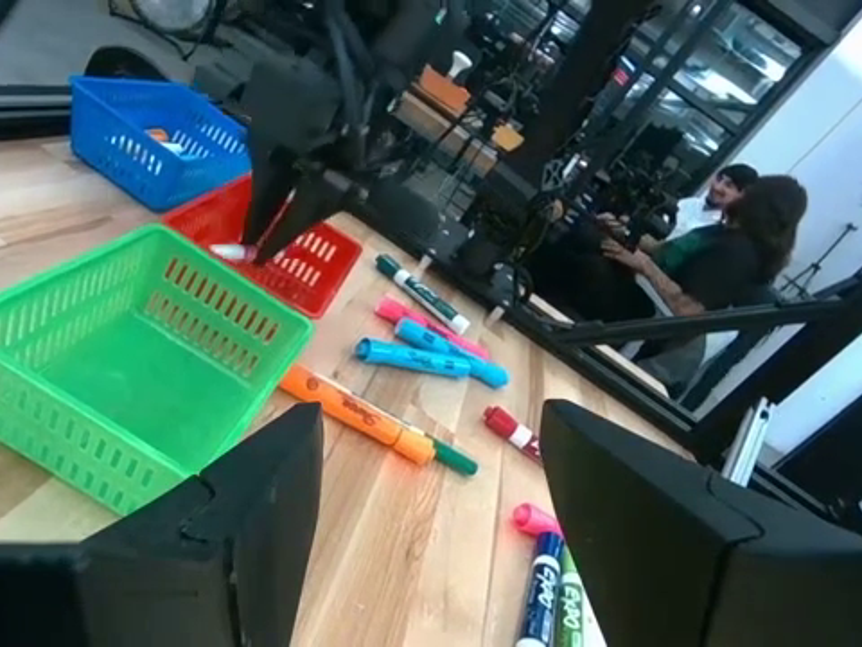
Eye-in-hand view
Would the blue basket @ (115, 144) remain out of reach after the fingertips travel 40 inches straight toward it? -> nope
if the gripper shifts left, is it moving away from the orange marker @ (302, 383)? -> nope
camera frame: the location of the blue basket @ (115, 144) relative to the blue marker @ (387, 353), as left/right, up/down, forward/back distances? -> left 8.2 inches, up 6.3 inches, back 0.9 inches
Toward the blue basket @ (115, 144) in the image: is the orange marker @ (302, 383) moved up or down? -> up
